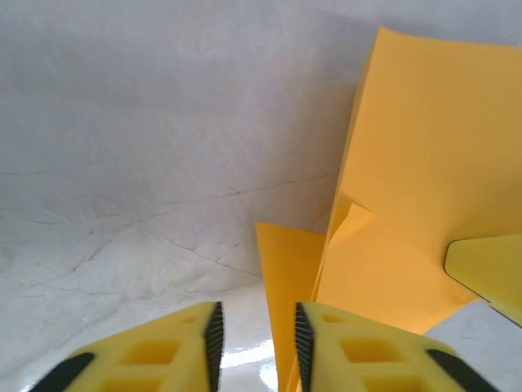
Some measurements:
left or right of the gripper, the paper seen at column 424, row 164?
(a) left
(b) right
(b)
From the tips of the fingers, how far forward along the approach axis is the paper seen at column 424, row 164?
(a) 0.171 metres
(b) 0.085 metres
(b)
